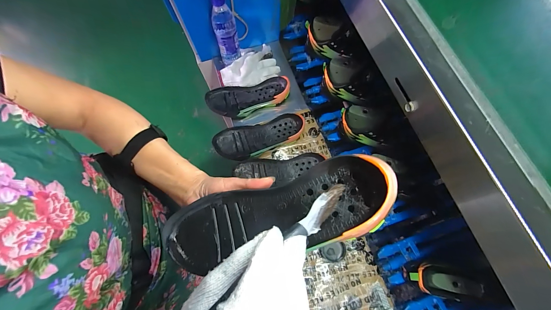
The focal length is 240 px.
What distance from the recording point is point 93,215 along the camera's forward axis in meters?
0.219

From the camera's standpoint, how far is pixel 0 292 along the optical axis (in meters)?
0.157

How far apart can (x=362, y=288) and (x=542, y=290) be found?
403 mm

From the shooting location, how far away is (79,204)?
0.208 meters

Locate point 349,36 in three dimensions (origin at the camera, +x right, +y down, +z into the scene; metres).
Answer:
(0.220, -0.353, 0.700)

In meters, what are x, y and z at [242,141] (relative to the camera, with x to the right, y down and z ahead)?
(-0.094, -0.039, 0.672)

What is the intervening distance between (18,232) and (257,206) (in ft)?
0.651

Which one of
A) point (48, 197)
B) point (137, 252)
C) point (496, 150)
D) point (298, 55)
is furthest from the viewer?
point (298, 55)

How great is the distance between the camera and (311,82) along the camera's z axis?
789 millimetres

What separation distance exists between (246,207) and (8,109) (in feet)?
0.746

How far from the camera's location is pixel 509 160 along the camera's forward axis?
0.909 feet

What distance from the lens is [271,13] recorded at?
2.305 ft

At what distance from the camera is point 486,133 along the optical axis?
287 millimetres

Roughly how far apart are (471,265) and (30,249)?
0.787m

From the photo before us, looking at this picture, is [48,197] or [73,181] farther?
[73,181]

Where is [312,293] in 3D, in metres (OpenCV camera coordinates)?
(0.088, 0.332, 0.563)

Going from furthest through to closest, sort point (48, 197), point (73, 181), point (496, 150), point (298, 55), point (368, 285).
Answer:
1. point (298, 55)
2. point (368, 285)
3. point (496, 150)
4. point (73, 181)
5. point (48, 197)

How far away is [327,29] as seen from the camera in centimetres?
70.8

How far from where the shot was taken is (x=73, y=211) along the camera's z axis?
0.201 meters

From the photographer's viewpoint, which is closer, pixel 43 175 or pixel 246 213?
pixel 43 175

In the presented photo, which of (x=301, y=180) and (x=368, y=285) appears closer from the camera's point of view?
(x=301, y=180)

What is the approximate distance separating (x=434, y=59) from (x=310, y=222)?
0.283 m

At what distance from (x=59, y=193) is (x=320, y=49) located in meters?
0.755
